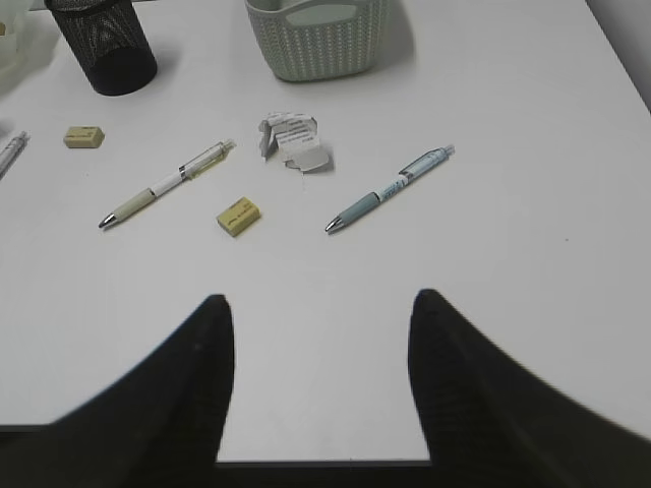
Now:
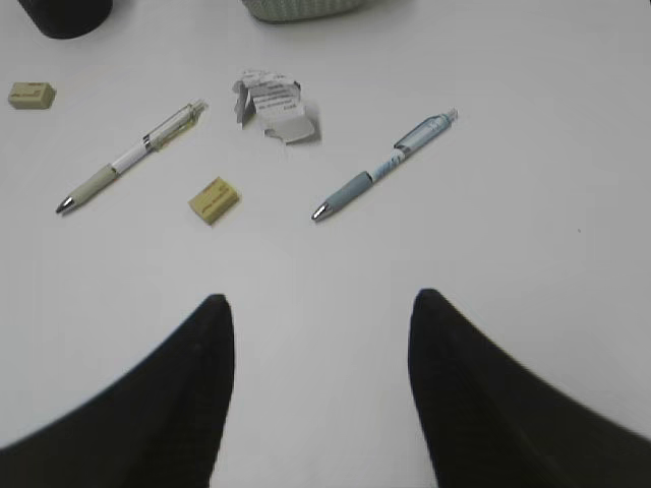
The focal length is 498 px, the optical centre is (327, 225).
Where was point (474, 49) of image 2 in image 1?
[467, 100]
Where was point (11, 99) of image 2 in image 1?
[67, 139]
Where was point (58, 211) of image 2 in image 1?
[101, 226]
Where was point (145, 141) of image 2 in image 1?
[181, 171]
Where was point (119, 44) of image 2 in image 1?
[162, 99]
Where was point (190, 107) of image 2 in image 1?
[221, 144]
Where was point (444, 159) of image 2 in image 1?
[442, 183]
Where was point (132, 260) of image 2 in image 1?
[163, 266]
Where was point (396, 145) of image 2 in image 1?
[401, 172]
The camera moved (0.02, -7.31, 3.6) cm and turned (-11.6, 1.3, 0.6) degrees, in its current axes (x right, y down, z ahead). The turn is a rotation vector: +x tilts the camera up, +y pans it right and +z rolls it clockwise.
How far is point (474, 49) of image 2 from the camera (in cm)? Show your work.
Same point in image 1: (467, 100)
Lens distortion: small
With the camera's turn undone = (467, 100) rotated by (11.6, -1.3, -0.6) degrees = (463, -15)
Disparity in y = -15 - 49 = -64 px
Pixels from centre = -15 - 225 = -240 px
Depth = (focal length * move down - pixels from centre * move ahead) / disparity = (498 * (-7.31) - (-240) * 3.6) / (-64) = (-3640.38 - (-864)) / (-64) = -2776.38 / (-64) = 43.4 cm
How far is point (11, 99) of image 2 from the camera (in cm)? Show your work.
Same point in image 1: (67, 139)
Lens distortion: small
With the camera's turn undone = (67, 139) rotated by (11.6, -1.3, -0.6) degrees = (35, 31)
Disparity in y = 31 - 99 = -68 px
Pixels from centre = 31 - 225 = -194 px
Depth = (focal length * move down - pixels from centre * move ahead) / disparity = (498 * (-7.31) - (-194) * 3.6) / (-68) = (-3640.38 - (-698.4)) / (-68) = -2941.98 / (-68) = 43.3 cm
